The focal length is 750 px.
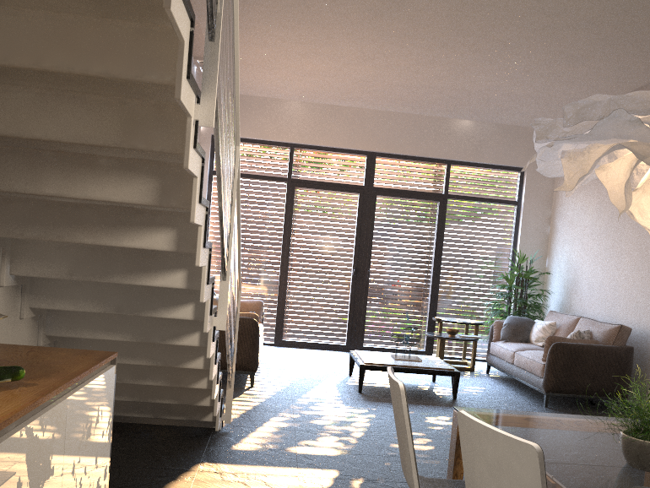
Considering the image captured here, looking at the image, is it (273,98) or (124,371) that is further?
(273,98)

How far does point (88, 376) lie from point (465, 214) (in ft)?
29.3

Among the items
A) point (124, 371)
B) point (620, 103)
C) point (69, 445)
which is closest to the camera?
point (620, 103)

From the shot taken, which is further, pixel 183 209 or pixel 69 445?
pixel 183 209

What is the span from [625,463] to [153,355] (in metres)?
2.75

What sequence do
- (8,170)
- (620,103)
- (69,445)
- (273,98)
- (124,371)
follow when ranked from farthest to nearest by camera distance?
(273,98), (124,371), (8,170), (69,445), (620,103)

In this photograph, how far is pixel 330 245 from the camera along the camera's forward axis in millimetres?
10906

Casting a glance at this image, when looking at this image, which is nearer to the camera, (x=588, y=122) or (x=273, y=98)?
(x=588, y=122)

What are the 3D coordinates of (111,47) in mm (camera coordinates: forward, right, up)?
(2319, -634, 580)

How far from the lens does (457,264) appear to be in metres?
11.0

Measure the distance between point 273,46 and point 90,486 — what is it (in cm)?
591

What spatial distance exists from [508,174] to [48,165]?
905cm

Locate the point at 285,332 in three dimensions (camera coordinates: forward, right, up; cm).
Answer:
(1085, -57, -128)

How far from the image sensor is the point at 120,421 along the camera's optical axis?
5.48 metres

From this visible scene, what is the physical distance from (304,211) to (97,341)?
6716 mm

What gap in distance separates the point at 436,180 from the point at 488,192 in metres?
0.80

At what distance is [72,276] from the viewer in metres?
3.45

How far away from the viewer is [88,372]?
2.54 m

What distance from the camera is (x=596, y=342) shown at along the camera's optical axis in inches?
302

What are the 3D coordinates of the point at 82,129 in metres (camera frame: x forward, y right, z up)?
(2.60, -0.81, 0.38)

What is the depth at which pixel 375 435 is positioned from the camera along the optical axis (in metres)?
5.68

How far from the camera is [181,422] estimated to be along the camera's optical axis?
5.51 metres

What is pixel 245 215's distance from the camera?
10.8m
